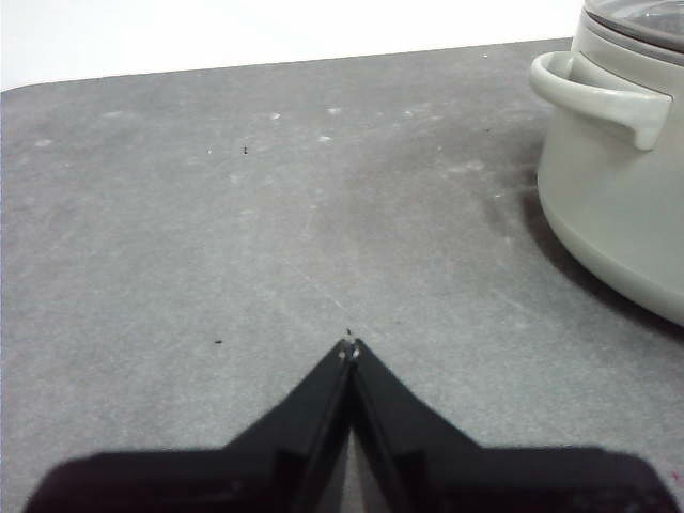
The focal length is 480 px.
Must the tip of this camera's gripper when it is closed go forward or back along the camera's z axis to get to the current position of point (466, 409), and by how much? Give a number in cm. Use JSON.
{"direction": "forward", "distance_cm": 9.2}

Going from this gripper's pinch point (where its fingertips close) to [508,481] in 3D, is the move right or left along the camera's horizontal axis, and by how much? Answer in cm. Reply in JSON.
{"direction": "right", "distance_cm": 1.7}

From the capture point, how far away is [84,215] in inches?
14.79

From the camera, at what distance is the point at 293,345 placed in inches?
10.24

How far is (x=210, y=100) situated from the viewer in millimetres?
568

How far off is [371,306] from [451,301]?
4.6 centimetres

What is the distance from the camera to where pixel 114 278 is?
31.2 centimetres

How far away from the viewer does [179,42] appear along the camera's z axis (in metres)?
0.649

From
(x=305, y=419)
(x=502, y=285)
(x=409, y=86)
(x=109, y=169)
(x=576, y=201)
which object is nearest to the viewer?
(x=305, y=419)

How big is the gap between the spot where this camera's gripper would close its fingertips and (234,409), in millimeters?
121

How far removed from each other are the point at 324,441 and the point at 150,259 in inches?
10.92

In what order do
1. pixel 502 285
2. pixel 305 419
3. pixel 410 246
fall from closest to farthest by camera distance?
pixel 305 419 → pixel 502 285 → pixel 410 246

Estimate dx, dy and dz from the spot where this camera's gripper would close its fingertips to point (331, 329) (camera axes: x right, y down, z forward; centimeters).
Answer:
(-1.0, 1.3, 13.5)

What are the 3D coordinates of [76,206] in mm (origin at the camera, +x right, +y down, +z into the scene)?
(-217, -40, 387)

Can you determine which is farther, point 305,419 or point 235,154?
point 235,154

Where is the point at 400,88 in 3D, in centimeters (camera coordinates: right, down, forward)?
(5.9, -19.9, 57.2)

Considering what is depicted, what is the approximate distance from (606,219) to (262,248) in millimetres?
208

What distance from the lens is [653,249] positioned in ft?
0.751

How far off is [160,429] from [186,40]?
577 millimetres

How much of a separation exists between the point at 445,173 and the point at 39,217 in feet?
1.057

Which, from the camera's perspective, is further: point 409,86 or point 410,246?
point 409,86

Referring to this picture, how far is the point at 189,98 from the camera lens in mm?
575

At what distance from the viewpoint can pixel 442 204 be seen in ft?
1.199

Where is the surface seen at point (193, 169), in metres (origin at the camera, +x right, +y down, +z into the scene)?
(-0.138, -0.078, 0.430)

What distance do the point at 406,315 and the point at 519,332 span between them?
0.061 meters

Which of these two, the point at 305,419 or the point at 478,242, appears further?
the point at 478,242

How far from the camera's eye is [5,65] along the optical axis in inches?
24.99
